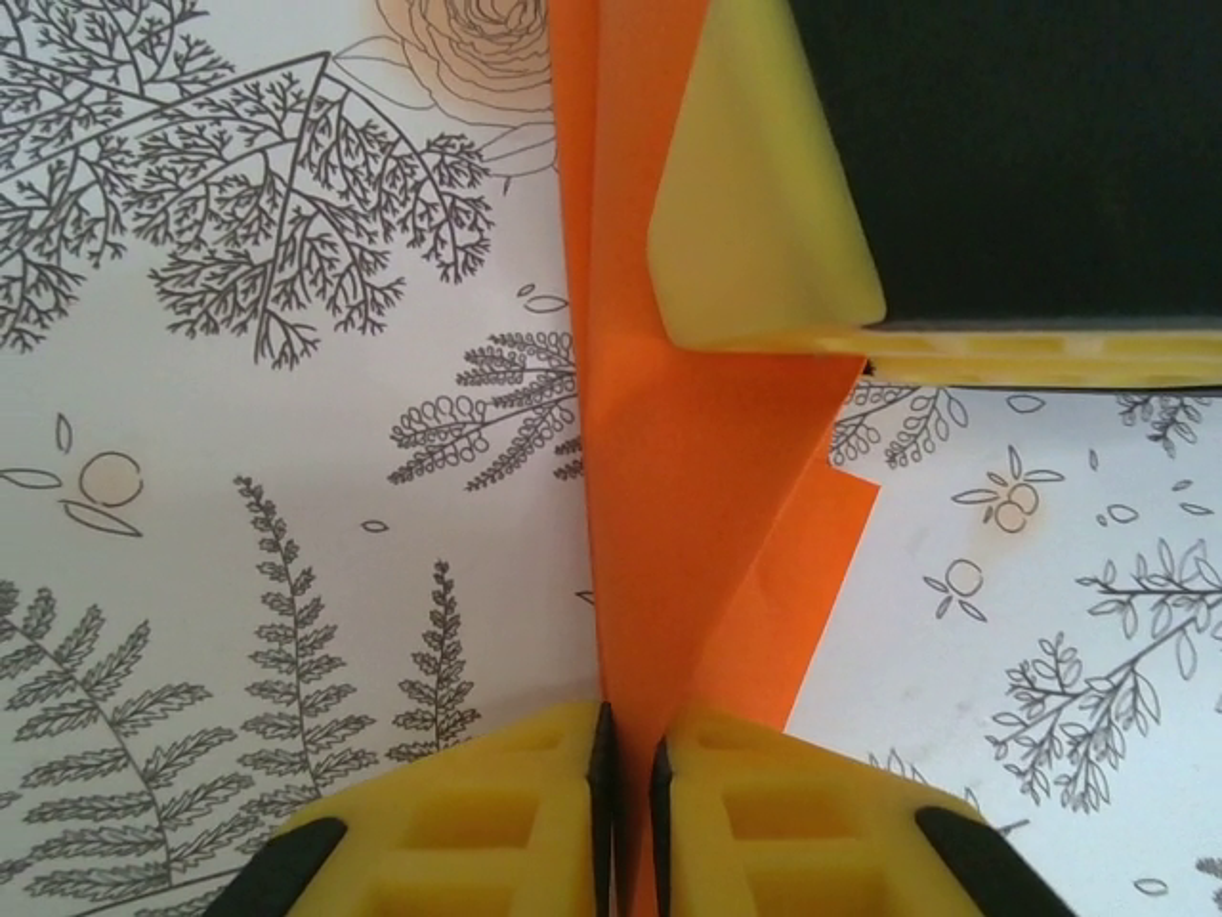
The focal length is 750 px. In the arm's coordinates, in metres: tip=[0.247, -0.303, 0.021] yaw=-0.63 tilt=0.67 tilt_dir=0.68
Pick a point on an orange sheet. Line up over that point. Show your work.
Orange sheet: pixel (650, 535)
Spot straight below the gripper: (631, 732)
Error right in the image ≈ 0.003 m
Error up in the image ≈ 0.025 m
Image right, in the arm's axes = (cos(yaw), sin(yaw)) = (cos(-0.63), sin(-0.63)) = (0.808, -0.589)
Image up, in the arm's axes = (-sin(yaw), cos(yaw)) = (0.589, 0.808)
Move = error right * image right + error up * image up = 0.003 * (0.808, -0.589) + 0.025 * (0.589, 0.808) = (0.017, 0.018) m
New position = tip + move = (0.247, -0.303) + (0.017, 0.018) = (0.264, -0.285) m
Length of the move = sqrt(0.017^2 + 0.018^2) = 0.025 m
Lined up before the move (within 0.02 m)? 0.025 >= 0.02, so no
